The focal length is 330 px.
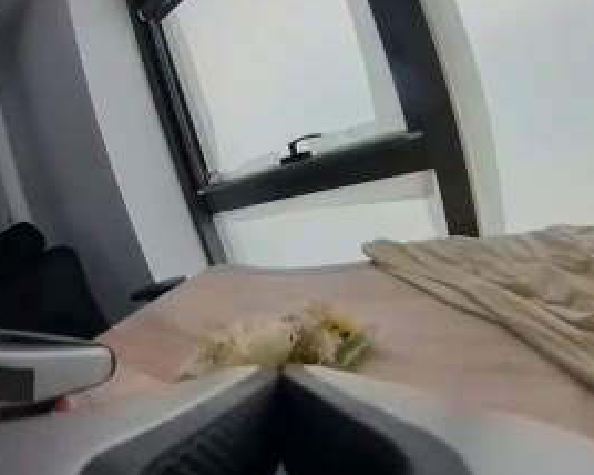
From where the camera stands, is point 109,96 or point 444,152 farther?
point 109,96

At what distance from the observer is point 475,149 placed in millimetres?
762

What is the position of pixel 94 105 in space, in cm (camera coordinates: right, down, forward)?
(-66.4, -42.2, 93.0)

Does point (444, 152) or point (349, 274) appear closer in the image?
point (349, 274)

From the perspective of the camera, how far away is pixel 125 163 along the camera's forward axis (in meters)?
1.019

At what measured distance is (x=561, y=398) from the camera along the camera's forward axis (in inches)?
9.29

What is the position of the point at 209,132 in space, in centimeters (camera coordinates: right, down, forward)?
(-33.1, -39.7, 119.8)

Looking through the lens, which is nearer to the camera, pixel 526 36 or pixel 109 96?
pixel 526 36

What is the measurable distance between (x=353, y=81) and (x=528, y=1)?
49.7 centimetres

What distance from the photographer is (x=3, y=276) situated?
923 millimetres

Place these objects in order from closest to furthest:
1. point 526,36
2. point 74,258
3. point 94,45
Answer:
point 526,36
point 94,45
point 74,258

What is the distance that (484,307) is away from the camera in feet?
1.265

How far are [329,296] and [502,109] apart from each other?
62.7 centimetres

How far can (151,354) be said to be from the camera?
53.2cm

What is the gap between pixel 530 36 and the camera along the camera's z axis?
0.619 m

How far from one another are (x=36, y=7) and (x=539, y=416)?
1803 mm

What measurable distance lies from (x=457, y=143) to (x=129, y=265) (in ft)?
3.638

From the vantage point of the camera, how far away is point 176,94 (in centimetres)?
114.1

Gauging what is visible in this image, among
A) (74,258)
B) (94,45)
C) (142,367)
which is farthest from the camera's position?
(74,258)

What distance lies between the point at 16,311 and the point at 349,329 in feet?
3.702

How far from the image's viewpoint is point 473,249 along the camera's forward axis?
514 mm

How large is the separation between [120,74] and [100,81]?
0.298ft

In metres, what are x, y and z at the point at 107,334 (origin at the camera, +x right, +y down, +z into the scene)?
(-0.411, 0.220, 0.666)
